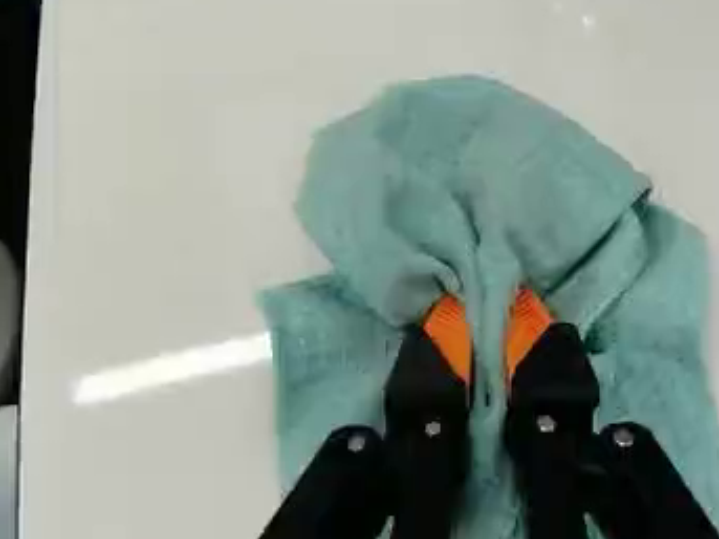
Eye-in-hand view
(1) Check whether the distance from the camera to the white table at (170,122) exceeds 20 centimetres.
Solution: Yes.
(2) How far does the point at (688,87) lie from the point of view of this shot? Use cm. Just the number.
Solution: 21.1
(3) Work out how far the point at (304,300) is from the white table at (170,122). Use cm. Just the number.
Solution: 14.5
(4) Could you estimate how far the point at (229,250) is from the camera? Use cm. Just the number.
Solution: 25.6
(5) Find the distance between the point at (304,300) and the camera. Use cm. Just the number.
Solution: 19.8
